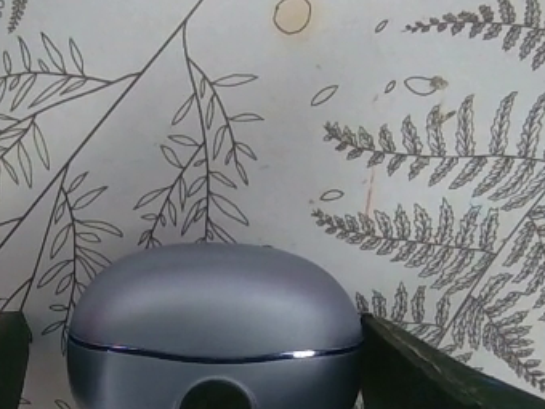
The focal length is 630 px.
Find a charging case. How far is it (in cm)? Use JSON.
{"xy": [212, 352], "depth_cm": 12.2}
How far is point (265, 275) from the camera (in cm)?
12.6
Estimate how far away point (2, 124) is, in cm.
14.3
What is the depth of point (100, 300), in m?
0.13
